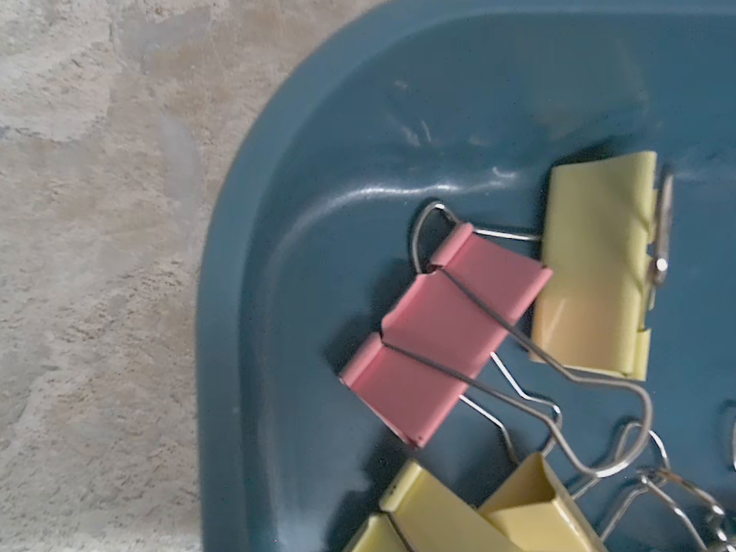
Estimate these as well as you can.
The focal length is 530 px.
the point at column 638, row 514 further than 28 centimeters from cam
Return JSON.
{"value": false}
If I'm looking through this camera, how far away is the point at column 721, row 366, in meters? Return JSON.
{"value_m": 0.163}
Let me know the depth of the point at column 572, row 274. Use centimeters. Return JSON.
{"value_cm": 13.6}
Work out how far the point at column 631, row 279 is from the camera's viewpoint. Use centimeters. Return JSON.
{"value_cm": 13.4}
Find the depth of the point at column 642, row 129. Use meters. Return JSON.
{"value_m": 0.137}
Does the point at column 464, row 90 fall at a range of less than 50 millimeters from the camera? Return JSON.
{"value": false}
